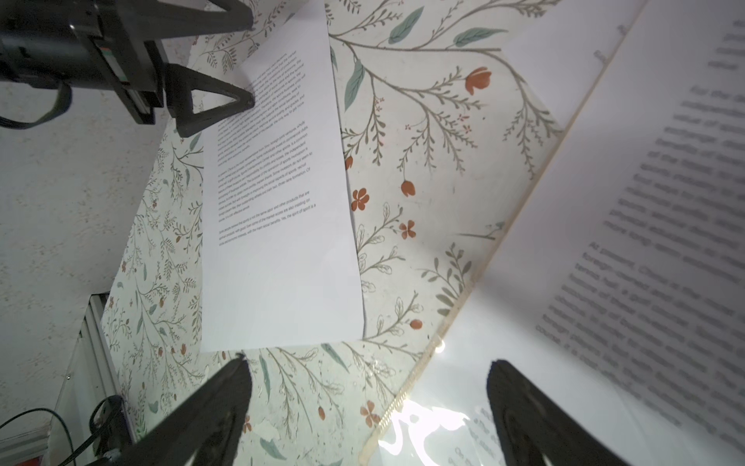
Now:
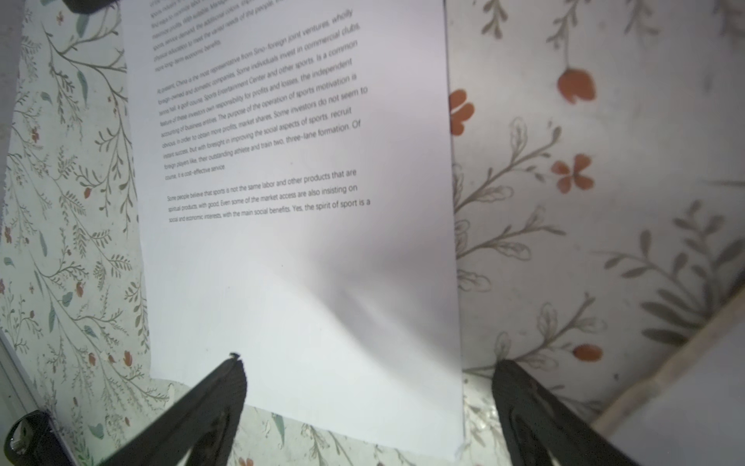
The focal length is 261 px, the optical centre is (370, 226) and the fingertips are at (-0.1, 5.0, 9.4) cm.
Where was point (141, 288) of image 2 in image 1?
[199, 299]
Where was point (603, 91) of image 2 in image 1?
[418, 191]
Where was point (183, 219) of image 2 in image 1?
[226, 242]
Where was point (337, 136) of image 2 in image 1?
[301, 178]
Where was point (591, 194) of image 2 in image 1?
[415, 239]
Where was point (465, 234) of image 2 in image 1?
[364, 261]
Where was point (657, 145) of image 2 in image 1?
[438, 216]
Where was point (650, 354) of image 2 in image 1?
[440, 322]
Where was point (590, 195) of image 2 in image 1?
[414, 240]
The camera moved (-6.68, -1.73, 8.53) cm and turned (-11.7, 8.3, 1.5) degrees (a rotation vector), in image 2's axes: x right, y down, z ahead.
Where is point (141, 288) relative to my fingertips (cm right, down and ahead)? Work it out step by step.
Same point in image 1: (199, 299)
Lens distortion: small, but non-square pixels can throw off triangulation
Depth ≈ 18.7 cm
Right of the camera ≈ -16.4 cm
Down from the camera ≈ 4.2 cm
From the fingertips = (right, down, depth) - fingertips = (-16.4, 4.2, 18.7) - (-0.1, 5.0, 9.4) = (-16.3, -0.8, 9.3) cm
Between the fingers? no
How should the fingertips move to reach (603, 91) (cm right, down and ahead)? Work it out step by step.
Same point in image 1: (418, 191)
Lens distortion: small
With the camera's turn undone = (418, 191) rotated by (11.7, -8.3, -1.5) degrees = (379, 135)
Parallax in x = 379 - 603 = -224 px
Pixels from centre = 379 - 370 = 9 px
Depth = (focal length · move right - pixels from centre · move ahead) / parallax = (261 · (-6.68) - 9 · 8.53) / (-224) = (-1743.48 - 76.77) / (-224) = -1820.25 / (-224) = 8.1 cm
Right of the camera ≈ 7.3 cm
Down from the camera ≈ -4.0 cm
From the fingertips = (right, down, depth) - fingertips = (7.3, -4.0, 8.1) - (-0.1, 5.0, 9.4) = (7.4, -9.0, -1.3) cm
Between the fingers? no
